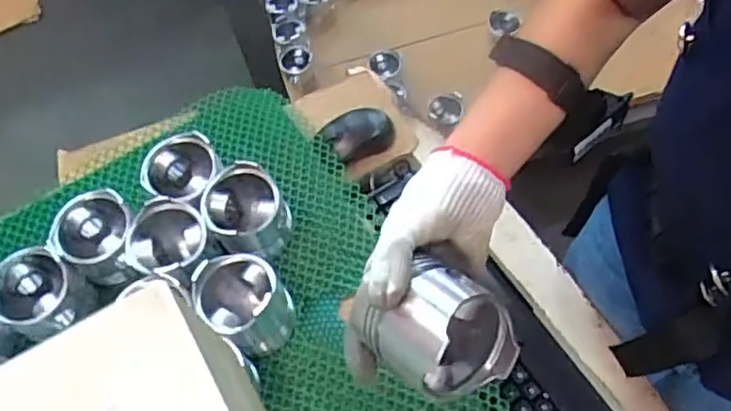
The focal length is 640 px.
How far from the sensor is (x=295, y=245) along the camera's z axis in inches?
26.54

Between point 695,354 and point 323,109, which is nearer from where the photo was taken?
point 695,354

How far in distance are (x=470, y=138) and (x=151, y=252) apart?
1.108 feet

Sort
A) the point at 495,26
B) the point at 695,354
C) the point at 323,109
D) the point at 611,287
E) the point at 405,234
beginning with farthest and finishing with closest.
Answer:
the point at 495,26
the point at 323,109
the point at 611,287
the point at 695,354
the point at 405,234

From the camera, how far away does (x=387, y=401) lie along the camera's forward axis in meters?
0.589

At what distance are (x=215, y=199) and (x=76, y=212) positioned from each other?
137 millimetres

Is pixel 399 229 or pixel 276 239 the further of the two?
pixel 276 239

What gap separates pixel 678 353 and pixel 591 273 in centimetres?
20.8

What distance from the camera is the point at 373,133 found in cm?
79.8

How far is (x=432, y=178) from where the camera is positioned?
444 millimetres

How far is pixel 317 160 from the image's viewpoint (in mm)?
731

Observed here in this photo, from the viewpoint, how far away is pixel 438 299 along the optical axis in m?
0.386

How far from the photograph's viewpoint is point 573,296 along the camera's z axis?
720mm

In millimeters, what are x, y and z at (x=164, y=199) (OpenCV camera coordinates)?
(-193, -5, 620)

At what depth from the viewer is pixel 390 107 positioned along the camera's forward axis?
82.7 cm

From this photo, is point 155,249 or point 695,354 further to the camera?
point 155,249

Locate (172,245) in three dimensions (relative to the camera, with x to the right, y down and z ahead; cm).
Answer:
(-20.1, 4.1, 67.4)

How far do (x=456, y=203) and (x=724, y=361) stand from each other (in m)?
0.231

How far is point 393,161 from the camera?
2.642 ft

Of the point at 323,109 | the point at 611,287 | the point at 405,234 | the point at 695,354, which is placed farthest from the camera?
the point at 323,109

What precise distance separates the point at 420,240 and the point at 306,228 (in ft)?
0.931

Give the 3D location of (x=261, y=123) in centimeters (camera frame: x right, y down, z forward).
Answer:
(-12.2, -9.5, 75.1)

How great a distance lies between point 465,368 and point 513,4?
4.530ft
